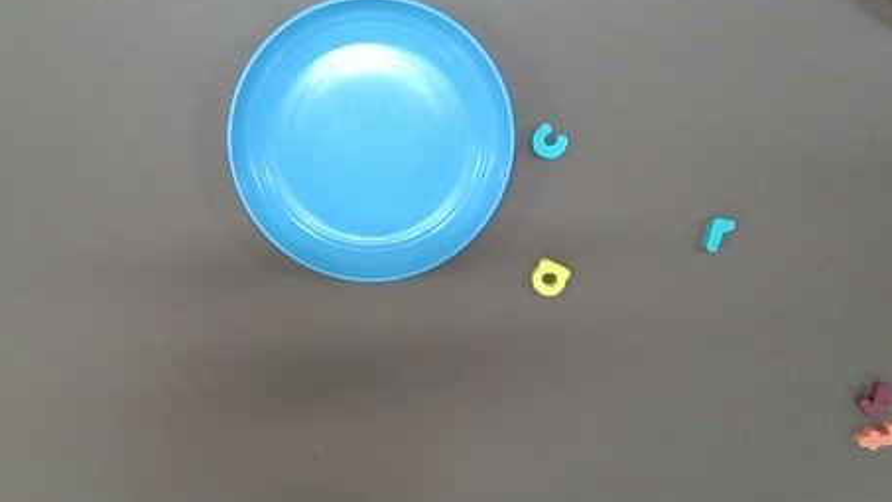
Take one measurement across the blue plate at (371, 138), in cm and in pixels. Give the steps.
Physical size ~ 20.2 cm
Edge pixels: (225, 138), (514, 138)
Size in the image = 514 - 225 = 289 px
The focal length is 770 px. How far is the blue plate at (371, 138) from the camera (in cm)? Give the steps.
Distance from the camera = focal length * physical size / size in the image = 770 * 20.2 / 289 = 53.8 cm
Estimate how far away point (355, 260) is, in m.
0.558
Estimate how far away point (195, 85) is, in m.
0.547
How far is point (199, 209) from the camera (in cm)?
56.7
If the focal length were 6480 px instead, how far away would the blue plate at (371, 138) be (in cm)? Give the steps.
Distance from the camera = focal length * physical size / size in the image = 6480 * 20.2 / 289 = 452.9 cm
